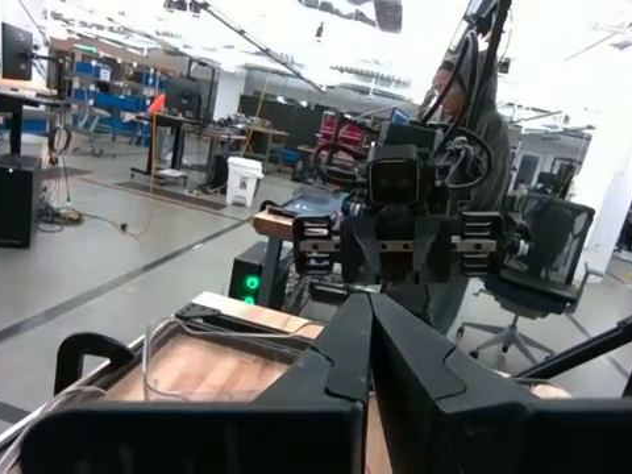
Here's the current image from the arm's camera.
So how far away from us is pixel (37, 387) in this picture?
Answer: 1810 millimetres
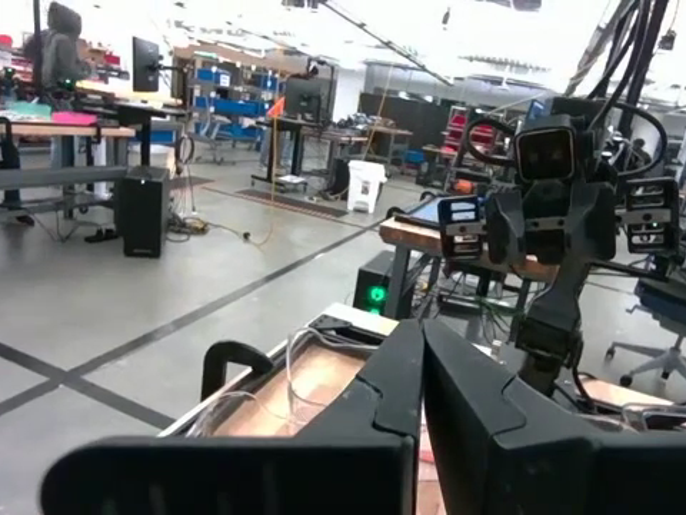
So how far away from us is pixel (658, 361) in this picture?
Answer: 2641 millimetres
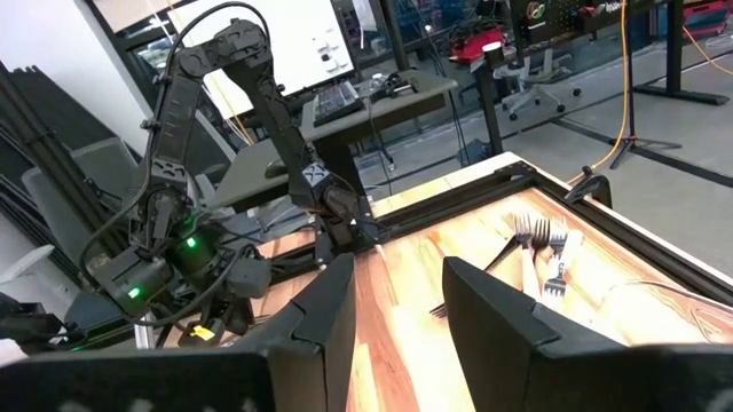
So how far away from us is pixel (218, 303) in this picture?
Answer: 511 millimetres
